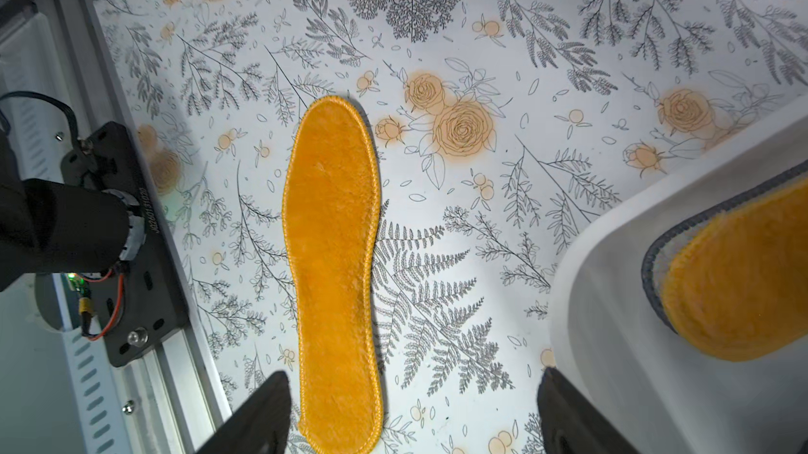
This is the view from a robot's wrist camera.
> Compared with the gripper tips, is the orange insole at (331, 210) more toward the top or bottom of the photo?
top
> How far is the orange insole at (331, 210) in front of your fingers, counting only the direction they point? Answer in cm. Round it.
15 cm
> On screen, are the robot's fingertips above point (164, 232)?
no
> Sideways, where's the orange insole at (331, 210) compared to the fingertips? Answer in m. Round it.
0.06 m left
